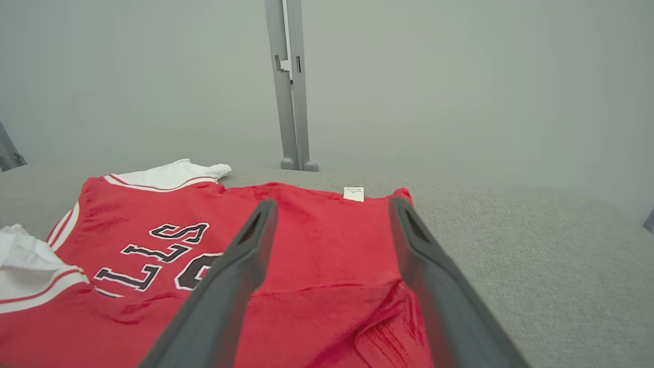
How much depth separates the spot at pixel column 16, row 317 from the spot at pixel column 321, row 29 (mm)?
roughly 400 millimetres
If I drew a straight line from the spot at pixel column 321, row 29 to the spot at pixel column 518, row 103, how long would it be (mm)?
roughly 465 millimetres
Can you tell how far the spot at pixel column 517, row 0 is from the camera (mm)?
roughly 525 millimetres
What's the distance from my viewpoint to the spot at pixel column 349, row 24 (mm)?
roughly 595 millimetres
Is it the case that the spot at pixel column 518, row 103 is closer to the camera than the spot at pixel column 317, row 313? (Y/N)
N
